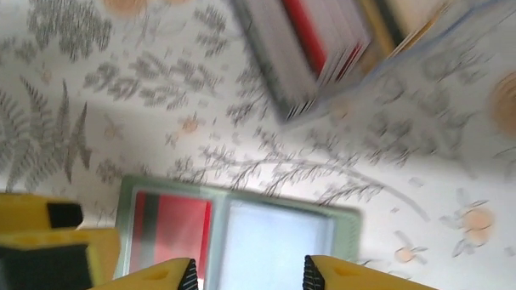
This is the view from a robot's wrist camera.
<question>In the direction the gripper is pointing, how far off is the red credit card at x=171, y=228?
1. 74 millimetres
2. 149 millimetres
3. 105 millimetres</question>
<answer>3.</answer>
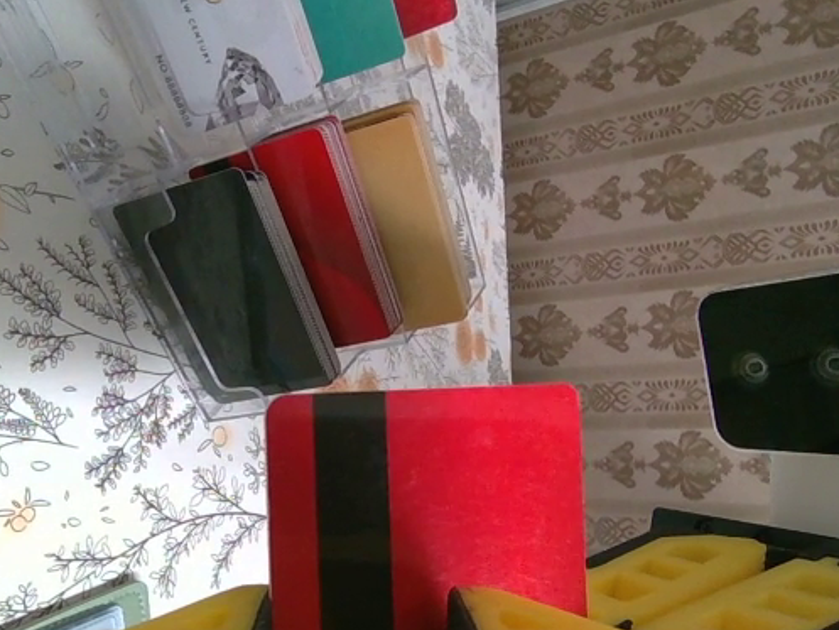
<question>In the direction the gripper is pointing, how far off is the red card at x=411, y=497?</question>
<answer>7 millimetres</answer>
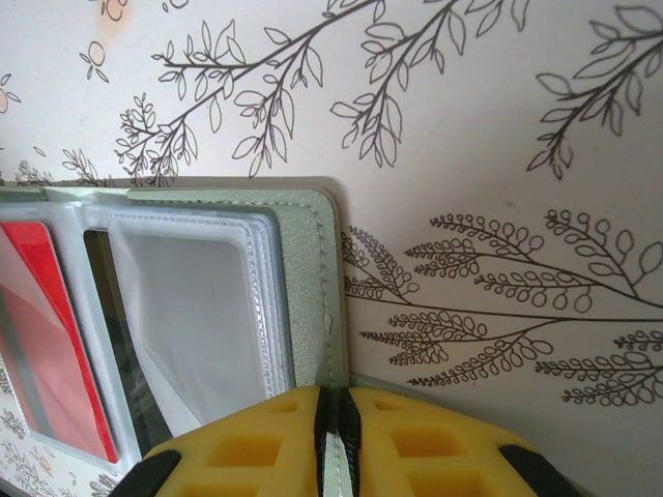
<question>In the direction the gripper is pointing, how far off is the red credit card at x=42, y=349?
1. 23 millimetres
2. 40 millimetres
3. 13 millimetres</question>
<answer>2.</answer>
